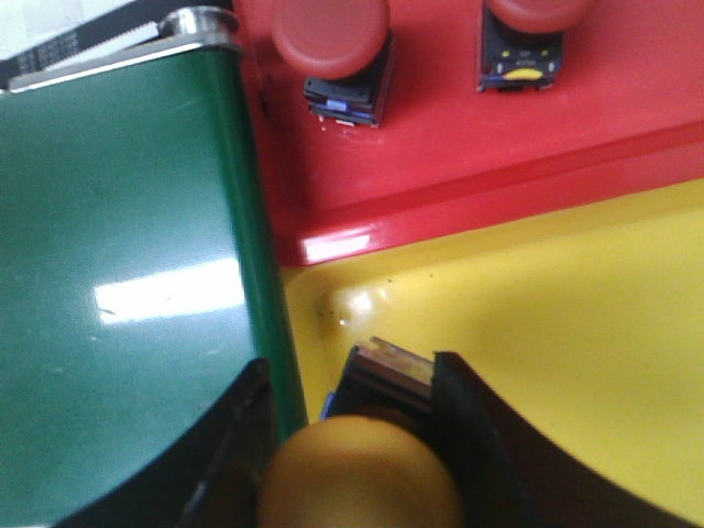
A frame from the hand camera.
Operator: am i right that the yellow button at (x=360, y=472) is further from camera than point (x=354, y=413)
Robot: no
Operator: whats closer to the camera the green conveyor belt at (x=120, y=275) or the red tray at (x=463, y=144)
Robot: the green conveyor belt
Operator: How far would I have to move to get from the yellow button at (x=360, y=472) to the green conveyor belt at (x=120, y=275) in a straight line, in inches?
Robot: 5.2 in
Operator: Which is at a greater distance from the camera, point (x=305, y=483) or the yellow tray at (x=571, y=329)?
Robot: the yellow tray at (x=571, y=329)
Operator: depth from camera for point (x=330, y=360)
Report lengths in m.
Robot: 0.245 m
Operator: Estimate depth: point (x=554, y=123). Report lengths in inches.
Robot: 9.2 in
